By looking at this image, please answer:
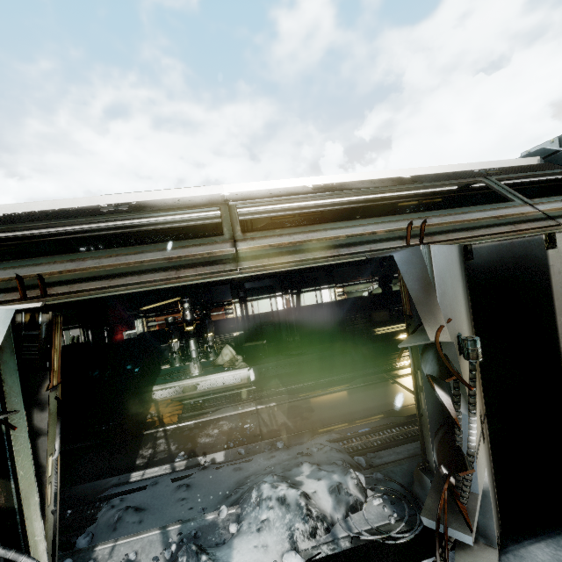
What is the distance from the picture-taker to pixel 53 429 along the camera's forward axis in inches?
92.7

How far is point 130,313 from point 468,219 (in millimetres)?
9667

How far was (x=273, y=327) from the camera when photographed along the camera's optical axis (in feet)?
35.3

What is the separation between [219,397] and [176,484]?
11.1 feet

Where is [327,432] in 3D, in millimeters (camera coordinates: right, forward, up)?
(893, 5344, -2881)

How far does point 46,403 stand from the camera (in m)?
2.29

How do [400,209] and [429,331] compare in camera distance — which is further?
[400,209]

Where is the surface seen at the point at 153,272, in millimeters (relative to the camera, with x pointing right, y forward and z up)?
(-1143, 2514, 75)

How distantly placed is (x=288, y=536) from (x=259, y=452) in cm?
233

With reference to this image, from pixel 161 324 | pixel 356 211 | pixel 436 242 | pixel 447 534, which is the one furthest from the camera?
pixel 161 324

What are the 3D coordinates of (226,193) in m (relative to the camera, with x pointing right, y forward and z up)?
(-1.02, 5.30, 1.65)

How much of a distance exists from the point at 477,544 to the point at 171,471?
4.47 meters

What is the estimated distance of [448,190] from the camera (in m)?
4.42

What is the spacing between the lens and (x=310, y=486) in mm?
3340

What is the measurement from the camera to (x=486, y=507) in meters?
2.42

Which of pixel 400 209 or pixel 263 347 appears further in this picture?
pixel 263 347

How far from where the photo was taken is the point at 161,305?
381 inches

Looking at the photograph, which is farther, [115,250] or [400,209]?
[400,209]

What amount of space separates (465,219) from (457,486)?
2.59m

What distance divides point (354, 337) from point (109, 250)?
9281 mm

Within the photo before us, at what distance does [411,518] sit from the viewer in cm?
289

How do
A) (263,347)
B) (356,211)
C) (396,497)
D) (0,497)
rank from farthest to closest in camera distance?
(263,347) → (356,211) → (396,497) → (0,497)

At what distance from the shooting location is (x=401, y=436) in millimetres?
4965
